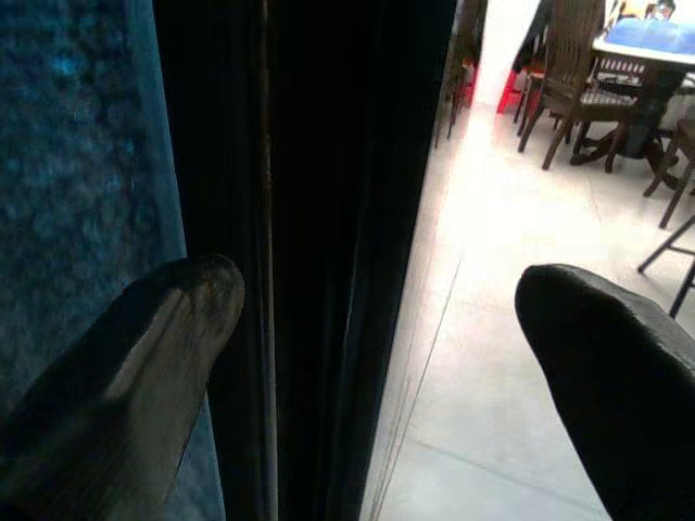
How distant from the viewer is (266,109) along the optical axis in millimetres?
115

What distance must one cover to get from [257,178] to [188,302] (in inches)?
2.46

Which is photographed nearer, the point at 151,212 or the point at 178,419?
the point at 178,419

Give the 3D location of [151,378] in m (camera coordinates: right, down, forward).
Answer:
(-0.028, 0.017, 0.063)

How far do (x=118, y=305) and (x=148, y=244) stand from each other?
0.271 feet

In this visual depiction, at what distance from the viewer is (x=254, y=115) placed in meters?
0.12

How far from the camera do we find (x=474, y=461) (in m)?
0.90

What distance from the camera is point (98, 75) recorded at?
11.6cm

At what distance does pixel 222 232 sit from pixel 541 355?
0.10 meters

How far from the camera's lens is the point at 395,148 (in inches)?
4.86

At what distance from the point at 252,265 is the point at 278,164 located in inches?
1.53

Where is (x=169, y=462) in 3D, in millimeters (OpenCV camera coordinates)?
(-29, 33, 71)

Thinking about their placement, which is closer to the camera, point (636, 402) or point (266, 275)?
point (636, 402)

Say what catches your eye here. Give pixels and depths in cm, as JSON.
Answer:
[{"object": "fridge door", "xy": [316, 216], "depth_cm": 13.5}]

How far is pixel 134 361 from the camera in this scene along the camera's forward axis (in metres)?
0.06

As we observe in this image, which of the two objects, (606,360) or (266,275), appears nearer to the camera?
(606,360)

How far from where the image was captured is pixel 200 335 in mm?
79

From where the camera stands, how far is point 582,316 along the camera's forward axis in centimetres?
7.8
